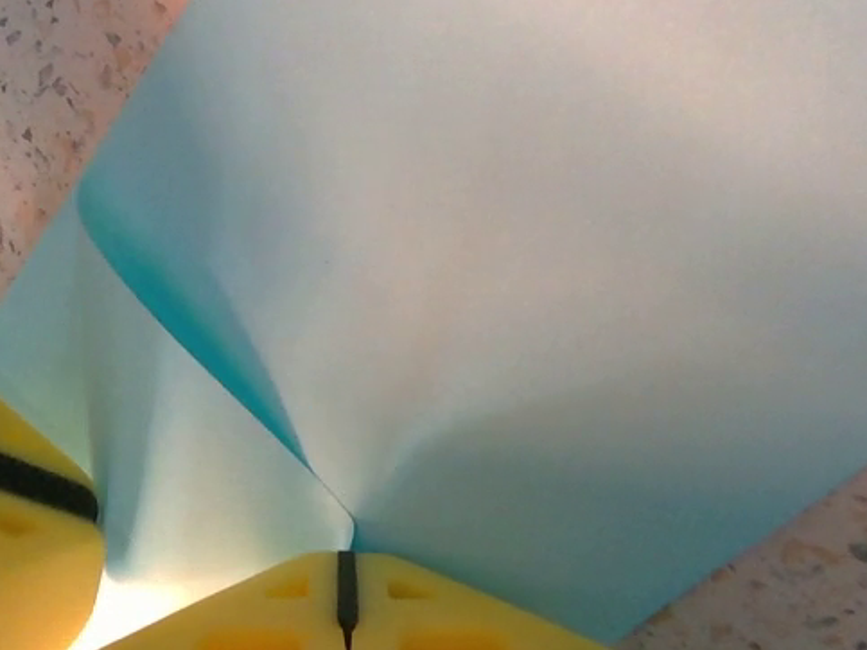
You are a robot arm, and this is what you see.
what's the side-to-side gap from the fingers to the light-blue paper sheet at (483, 241) Answer: 0.6 inches right.
How far forward must the end effector still travel before its fingertips draw even with the light-blue paper sheet at (483, 241)? Answer: 0.5 inches.
